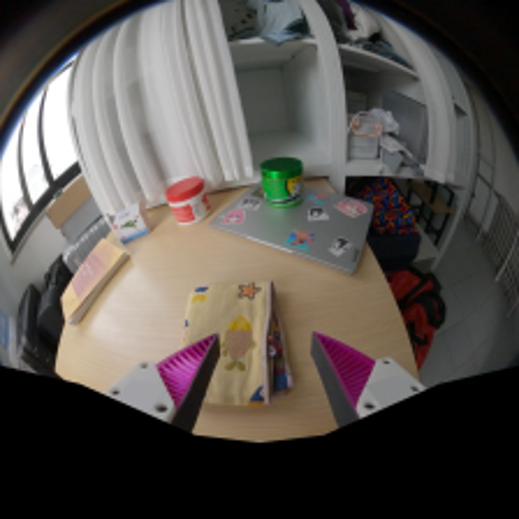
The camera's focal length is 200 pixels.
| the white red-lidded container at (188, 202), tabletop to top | 8.8 cm |
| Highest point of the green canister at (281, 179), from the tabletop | 10.3 cm |
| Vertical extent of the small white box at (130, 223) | 7.8 cm |
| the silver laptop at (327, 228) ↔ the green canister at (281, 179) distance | 13.0 cm |
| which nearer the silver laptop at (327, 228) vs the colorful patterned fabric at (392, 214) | the silver laptop |
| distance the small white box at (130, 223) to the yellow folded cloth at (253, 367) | 45.4 cm |
